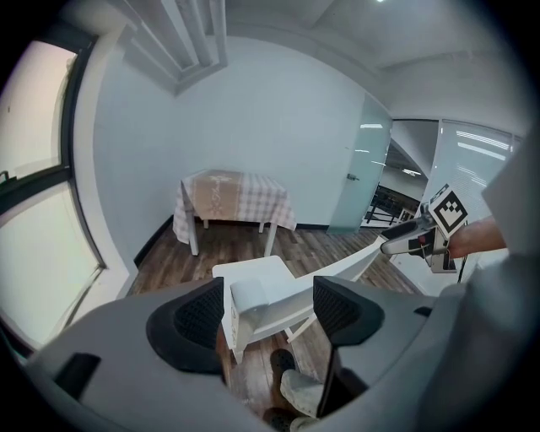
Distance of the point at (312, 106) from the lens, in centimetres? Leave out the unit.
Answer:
129.1
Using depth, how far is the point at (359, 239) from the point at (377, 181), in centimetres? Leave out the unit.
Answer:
113.7
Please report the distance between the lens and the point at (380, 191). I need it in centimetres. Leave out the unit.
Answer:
272.2
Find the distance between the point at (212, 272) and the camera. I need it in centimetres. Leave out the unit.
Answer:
99.5
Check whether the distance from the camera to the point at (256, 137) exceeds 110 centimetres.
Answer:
Yes
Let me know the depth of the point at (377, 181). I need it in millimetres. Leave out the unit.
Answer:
1936
